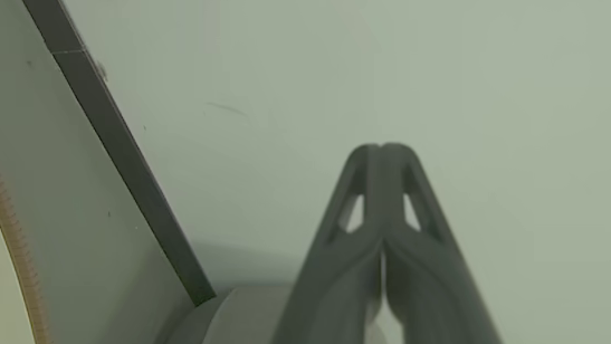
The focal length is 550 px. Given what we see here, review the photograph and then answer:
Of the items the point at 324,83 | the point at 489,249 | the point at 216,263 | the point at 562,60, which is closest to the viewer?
the point at 562,60

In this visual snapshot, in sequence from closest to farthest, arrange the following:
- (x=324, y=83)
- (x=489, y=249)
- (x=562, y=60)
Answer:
(x=562, y=60)
(x=324, y=83)
(x=489, y=249)

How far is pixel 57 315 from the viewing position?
66.6cm

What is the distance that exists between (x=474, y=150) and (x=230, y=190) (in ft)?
1.085

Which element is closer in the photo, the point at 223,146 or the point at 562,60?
the point at 562,60

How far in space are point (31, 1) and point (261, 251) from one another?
445mm

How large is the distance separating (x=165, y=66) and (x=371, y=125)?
244 mm

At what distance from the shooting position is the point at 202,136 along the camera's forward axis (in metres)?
0.712

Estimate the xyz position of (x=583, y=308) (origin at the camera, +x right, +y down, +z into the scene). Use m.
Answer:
(0.386, 0.193, 0.755)

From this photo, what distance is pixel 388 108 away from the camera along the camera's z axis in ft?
2.007

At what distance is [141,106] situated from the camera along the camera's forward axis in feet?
2.293

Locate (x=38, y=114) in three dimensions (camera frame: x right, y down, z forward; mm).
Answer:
(-287, -65, 636)

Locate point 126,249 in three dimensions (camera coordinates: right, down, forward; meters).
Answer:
(-0.230, 0.097, 0.782)

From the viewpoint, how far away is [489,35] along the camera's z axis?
1.690 ft

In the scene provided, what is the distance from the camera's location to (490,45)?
523 millimetres

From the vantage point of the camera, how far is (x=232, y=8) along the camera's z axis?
0.568 metres

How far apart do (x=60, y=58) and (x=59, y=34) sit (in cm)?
3.0

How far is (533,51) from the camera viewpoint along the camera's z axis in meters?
0.515

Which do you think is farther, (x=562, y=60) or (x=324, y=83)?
(x=324, y=83)

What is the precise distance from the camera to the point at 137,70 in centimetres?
66.0

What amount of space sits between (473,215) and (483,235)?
37 mm

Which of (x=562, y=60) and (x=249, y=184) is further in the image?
(x=249, y=184)

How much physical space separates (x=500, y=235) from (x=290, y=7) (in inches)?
15.56
